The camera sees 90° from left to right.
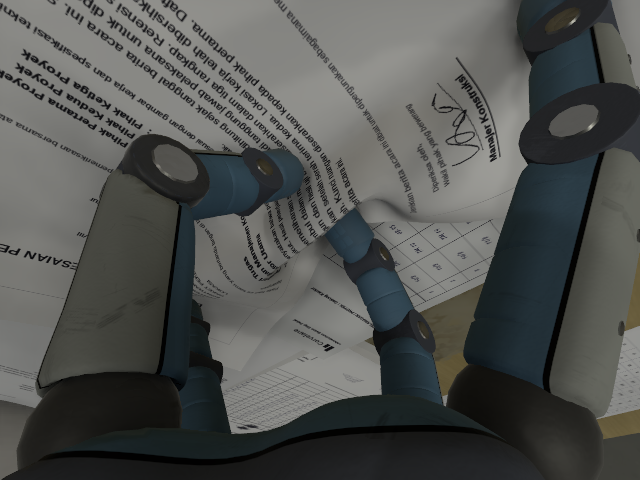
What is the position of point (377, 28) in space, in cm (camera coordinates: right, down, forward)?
(1.8, -6.5, 10.0)

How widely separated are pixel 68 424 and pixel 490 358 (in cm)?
5.5

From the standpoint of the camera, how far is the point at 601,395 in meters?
0.041

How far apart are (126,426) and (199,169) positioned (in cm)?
5.4

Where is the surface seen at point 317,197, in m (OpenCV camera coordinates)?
(-0.001, -0.016, 0.121)

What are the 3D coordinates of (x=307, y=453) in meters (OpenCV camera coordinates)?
(-0.001, 0.019, 0.029)

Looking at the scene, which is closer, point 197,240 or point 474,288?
point 197,240

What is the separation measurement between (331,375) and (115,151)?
0.232 m

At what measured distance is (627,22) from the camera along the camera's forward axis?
0.091 metres

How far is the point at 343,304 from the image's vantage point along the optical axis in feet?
0.666

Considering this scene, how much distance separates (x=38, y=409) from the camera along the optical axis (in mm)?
41

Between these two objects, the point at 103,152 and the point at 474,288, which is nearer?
the point at 103,152

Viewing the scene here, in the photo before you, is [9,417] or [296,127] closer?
[296,127]

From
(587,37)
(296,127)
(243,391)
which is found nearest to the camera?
(587,37)

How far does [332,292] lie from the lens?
19.4cm

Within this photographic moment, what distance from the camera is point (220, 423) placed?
0.102 m

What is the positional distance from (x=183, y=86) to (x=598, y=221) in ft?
0.381

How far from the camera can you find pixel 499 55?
0.098 meters

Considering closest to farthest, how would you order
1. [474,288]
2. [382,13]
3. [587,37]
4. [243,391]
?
[587,37], [382,13], [474,288], [243,391]

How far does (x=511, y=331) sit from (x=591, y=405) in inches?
0.48

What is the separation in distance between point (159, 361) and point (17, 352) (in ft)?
0.944

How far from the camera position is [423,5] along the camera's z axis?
0.096 metres

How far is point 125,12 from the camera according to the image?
0.090m
